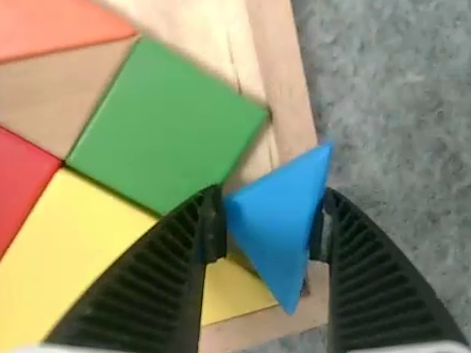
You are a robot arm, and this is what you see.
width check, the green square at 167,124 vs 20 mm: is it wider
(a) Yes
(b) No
(a) Yes
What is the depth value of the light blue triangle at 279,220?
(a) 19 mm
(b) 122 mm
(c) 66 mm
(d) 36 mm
(b) 122 mm
